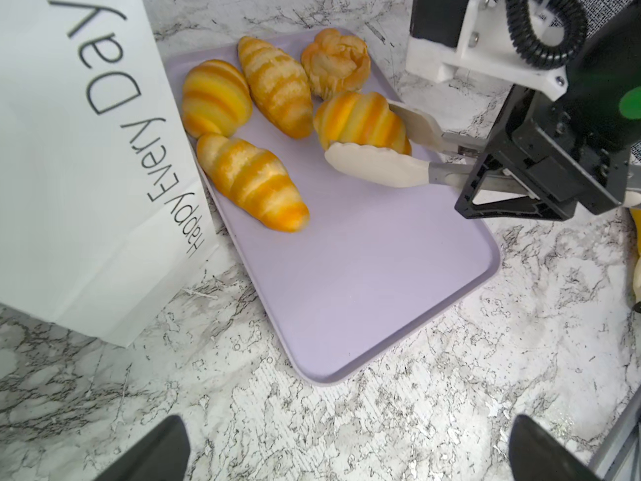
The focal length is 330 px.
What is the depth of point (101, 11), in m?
0.114
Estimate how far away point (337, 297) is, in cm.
32.8
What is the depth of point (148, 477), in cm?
7.7
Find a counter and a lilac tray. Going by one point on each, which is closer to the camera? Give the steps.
Counter: pixel (319, 454), depth: about 27.8 cm
Lilac tray: pixel (369, 275), depth: about 34.5 cm
Depths: 27.8 < 34.5
Answer: counter
